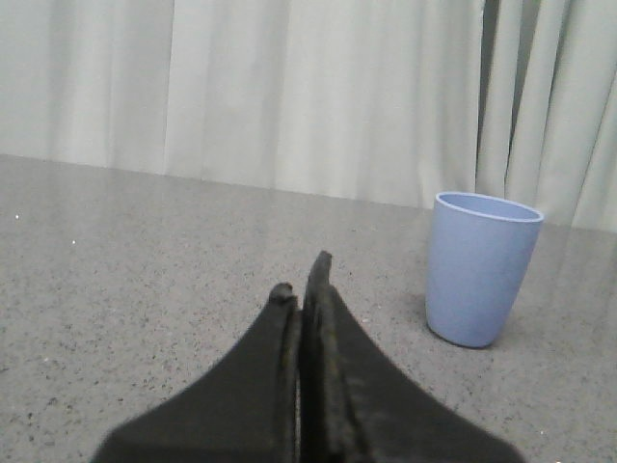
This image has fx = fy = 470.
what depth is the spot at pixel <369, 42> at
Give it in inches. 29.0 in
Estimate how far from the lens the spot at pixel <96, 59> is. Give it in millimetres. 740 mm
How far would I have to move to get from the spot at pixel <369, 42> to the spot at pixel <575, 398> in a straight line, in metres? 0.576 m
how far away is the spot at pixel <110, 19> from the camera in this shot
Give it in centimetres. 72.2 cm
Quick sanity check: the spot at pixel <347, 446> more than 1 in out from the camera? yes
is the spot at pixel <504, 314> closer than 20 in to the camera yes
